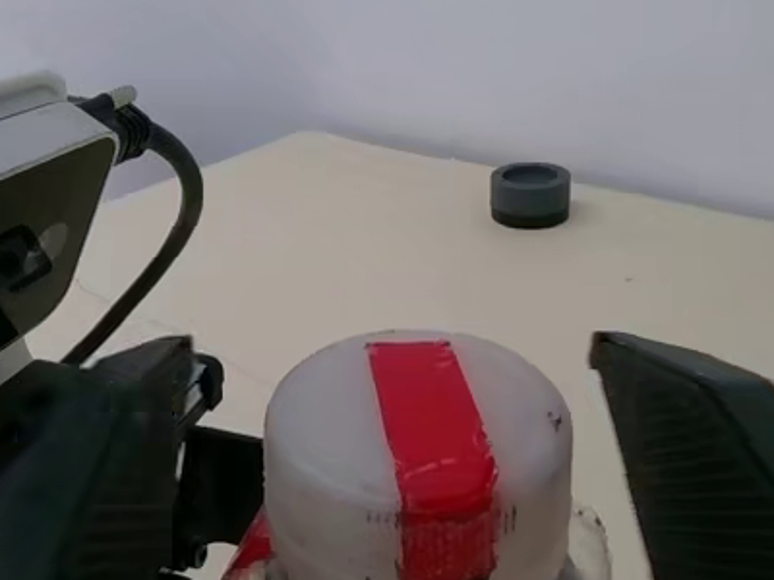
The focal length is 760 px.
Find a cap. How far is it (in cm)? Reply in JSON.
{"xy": [418, 472], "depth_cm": 8.1}
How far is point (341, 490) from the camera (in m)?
0.081
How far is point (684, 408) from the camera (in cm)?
7.9
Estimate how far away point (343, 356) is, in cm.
10.0
